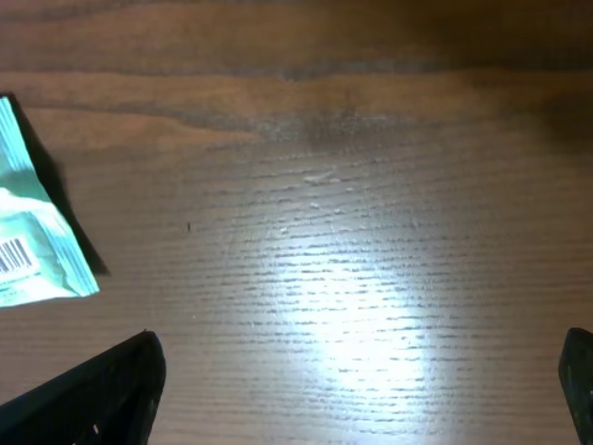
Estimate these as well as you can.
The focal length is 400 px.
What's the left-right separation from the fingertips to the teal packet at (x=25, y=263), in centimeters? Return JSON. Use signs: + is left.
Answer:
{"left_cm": 14.0}
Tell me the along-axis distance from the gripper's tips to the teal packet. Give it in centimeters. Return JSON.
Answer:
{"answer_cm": 7.2}
